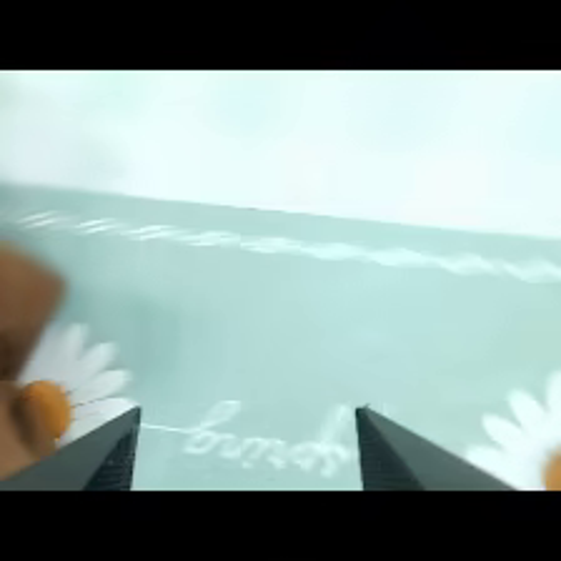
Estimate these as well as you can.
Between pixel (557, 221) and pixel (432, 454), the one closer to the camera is pixel (432, 454).
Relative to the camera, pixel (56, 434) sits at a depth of 370mm.
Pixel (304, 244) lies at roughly 331mm from the camera.
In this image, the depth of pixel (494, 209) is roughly 308mm.
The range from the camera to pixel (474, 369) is 322mm.
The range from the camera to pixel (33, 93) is 346mm.
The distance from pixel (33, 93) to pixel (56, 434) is 212mm.
